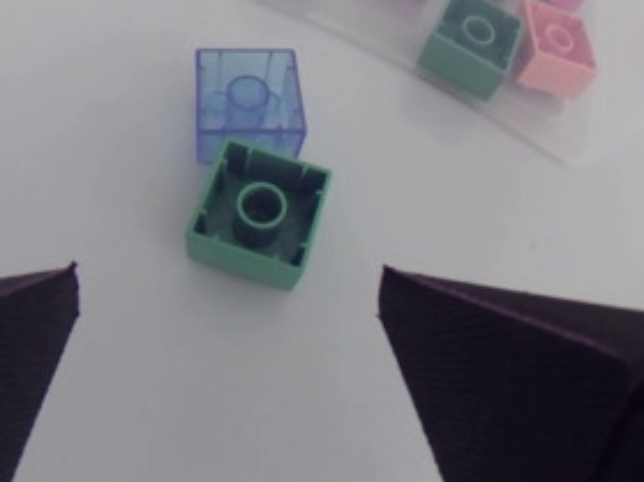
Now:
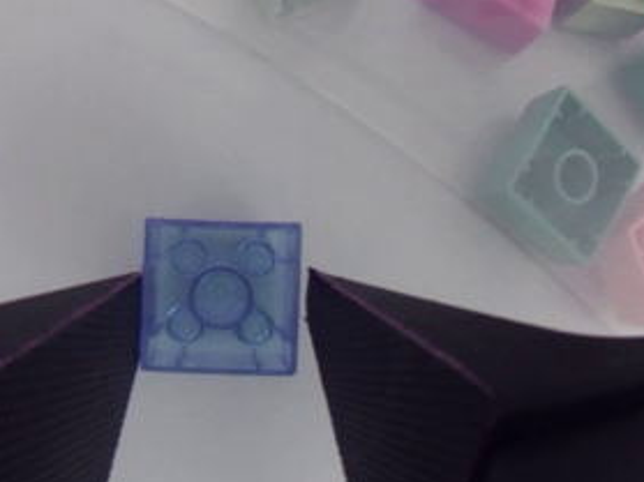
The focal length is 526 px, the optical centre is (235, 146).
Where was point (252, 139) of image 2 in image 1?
[261, 42]
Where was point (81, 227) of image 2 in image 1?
[147, 95]
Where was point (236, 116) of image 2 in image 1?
[249, 31]
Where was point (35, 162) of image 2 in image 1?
[111, 61]
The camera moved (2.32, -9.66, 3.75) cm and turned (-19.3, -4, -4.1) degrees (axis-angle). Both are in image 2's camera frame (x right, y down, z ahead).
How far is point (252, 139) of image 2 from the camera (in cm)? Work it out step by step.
Match in image 1: (261, 42)
Lens distortion: small
Corrected for the turn = (261, 42) rotated by (19.3, 4, 4.1) degrees = (320, -161)
Parallax in y = -161 - 139 = -300 px
Pixels from centre = -161 - 146 = -307 px
Depth = (focal length * move down - pixels from centre * move ahead) / parallax = (526 * (-9.66) - (-307) * 3.75) / (-300) = (-5081.16 - (-1151.25)) / (-300) = -3929.91 / (-300) = 13.1 cm
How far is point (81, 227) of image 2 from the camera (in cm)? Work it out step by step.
Match in image 1: (147, 95)
Lens distortion: small
Corrected for the turn = (147, 95) rotated by (19.3, 4, 4.1) degrees = (189, -102)
Parallax in y = -102 - 227 = -329 px
Pixels from centre = -102 - 146 = -248 px
Depth = (focal length * move down - pixels from centre * move ahead) / parallax = (526 * (-9.66) - (-248) * 3.75) / (-329) = (-5081.16 - (-930)) / (-329) = -4151.16 / (-329) = 12.6 cm
